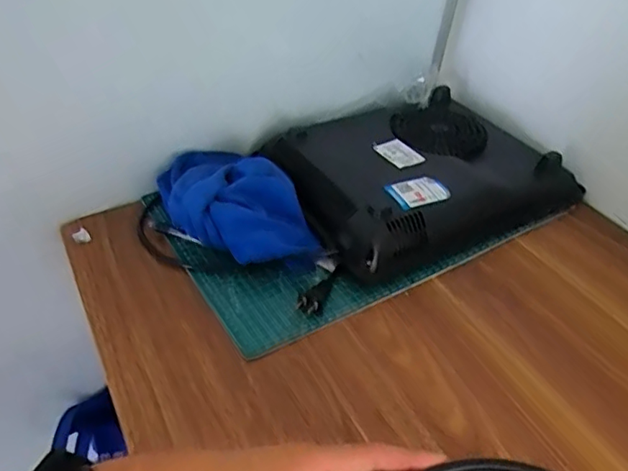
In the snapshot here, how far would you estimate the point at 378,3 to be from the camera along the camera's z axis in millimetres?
742

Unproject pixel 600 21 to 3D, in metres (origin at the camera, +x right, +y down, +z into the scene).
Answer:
(0.438, -0.327, 0.873)

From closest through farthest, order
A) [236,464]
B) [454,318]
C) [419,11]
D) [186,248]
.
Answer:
1. [236,464]
2. [454,318]
3. [186,248]
4. [419,11]

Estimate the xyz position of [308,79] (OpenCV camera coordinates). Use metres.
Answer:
(-0.008, -0.214, 0.782)

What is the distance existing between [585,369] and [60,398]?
79.2 cm

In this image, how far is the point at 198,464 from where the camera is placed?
31.3 centimetres

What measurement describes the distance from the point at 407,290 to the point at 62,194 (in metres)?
0.451

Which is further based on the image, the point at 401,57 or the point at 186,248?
the point at 401,57

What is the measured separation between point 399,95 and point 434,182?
22.8 centimetres

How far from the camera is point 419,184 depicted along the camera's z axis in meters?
0.637

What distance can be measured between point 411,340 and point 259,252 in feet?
0.592

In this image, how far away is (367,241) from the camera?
59.3cm

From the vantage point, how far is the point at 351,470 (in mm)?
313

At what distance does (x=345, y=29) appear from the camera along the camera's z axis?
74.5 cm

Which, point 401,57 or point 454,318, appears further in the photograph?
point 401,57

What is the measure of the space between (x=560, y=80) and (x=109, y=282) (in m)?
0.742

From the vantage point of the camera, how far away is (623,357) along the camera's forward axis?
0.532 m

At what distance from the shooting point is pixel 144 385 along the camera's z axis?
0.513 metres

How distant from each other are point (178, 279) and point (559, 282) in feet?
1.318

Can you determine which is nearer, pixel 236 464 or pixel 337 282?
pixel 236 464

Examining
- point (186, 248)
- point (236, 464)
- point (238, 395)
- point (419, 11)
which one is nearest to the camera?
point (236, 464)

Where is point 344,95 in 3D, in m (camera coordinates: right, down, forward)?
(0.046, -0.209, 0.850)

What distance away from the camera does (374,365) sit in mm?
527
